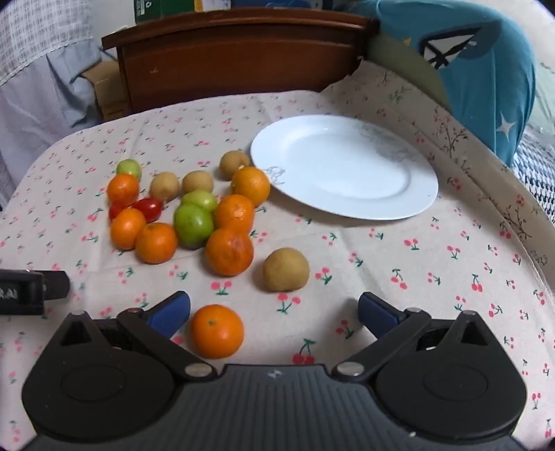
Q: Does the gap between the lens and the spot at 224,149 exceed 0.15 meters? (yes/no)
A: yes
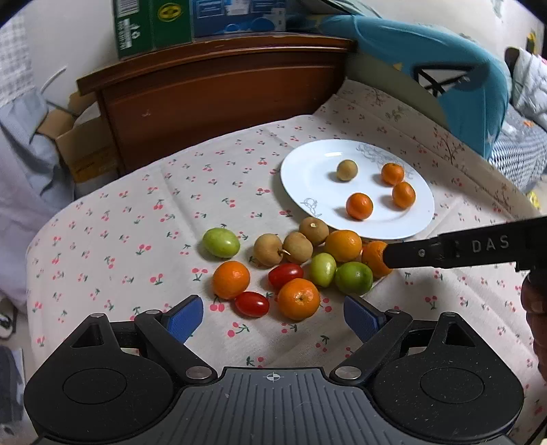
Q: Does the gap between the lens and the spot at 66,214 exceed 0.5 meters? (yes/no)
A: no
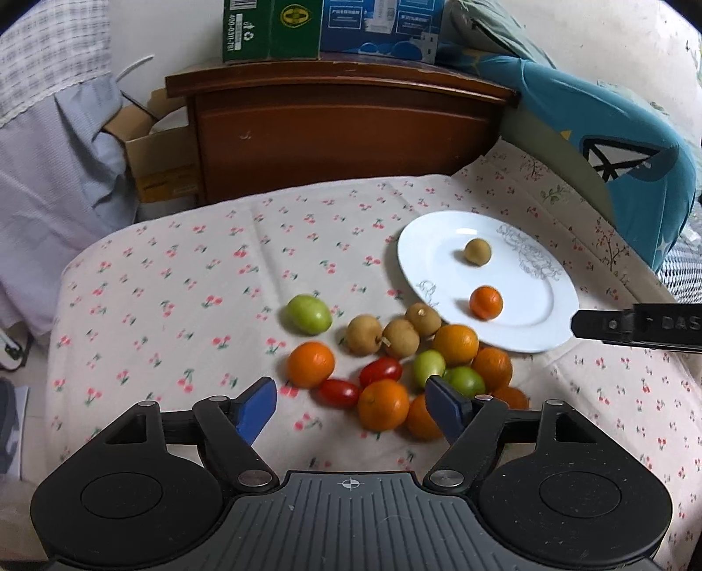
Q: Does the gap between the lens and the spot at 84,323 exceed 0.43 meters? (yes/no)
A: no
